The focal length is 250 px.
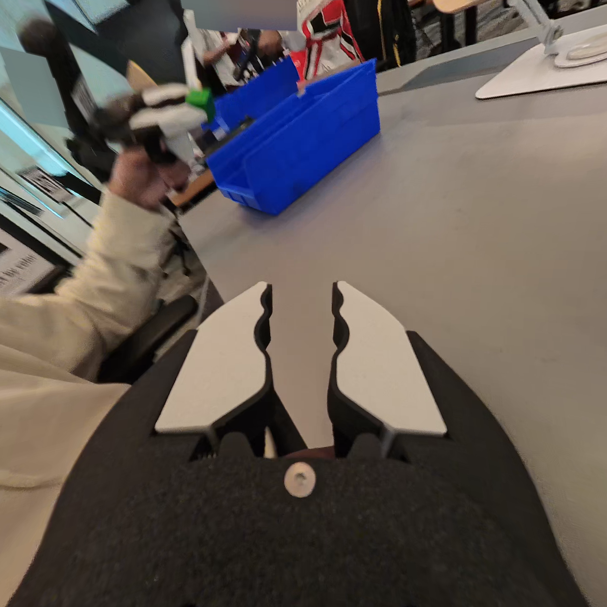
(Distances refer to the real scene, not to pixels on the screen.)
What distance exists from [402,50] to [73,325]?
1.755m

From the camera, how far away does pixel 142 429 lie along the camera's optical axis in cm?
6.1

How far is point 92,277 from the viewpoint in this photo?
0.392 meters

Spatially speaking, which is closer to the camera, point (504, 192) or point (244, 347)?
point (244, 347)

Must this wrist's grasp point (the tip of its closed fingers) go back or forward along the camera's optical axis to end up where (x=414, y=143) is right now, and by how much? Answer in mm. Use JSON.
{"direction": "forward", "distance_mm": 247}

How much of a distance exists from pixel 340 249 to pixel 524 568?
282 millimetres

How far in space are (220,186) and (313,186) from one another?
0.213 metres

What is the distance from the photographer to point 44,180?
2221mm

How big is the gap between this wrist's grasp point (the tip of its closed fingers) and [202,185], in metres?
0.756

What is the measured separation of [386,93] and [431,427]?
799mm

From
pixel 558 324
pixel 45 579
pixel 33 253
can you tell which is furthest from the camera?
pixel 33 253

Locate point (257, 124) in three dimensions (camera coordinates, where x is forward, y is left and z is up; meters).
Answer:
(0.535, 0.096, 0.377)

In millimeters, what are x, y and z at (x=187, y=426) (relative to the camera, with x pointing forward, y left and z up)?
(62, 28, -30)

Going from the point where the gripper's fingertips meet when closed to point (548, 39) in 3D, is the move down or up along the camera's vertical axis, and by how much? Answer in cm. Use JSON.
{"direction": "up", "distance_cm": 36.4}

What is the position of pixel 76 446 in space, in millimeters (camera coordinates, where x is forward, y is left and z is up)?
(250, 222, -140)

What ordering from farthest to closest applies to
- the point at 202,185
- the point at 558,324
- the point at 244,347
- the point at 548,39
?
the point at 202,185 → the point at 548,39 → the point at 558,324 → the point at 244,347

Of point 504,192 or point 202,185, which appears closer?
point 504,192

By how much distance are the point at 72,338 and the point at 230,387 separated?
0.420m

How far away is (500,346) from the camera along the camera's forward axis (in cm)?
16.2

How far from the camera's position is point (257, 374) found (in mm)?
76

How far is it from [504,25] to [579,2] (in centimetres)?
70.8

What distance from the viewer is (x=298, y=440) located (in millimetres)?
189

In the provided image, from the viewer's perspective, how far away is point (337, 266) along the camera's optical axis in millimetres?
283

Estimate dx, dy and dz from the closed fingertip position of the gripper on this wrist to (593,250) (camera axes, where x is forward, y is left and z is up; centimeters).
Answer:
(3.1, -19.9, 2.7)

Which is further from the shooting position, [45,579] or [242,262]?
[242,262]

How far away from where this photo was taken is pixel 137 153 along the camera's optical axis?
337mm

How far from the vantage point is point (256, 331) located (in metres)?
0.093
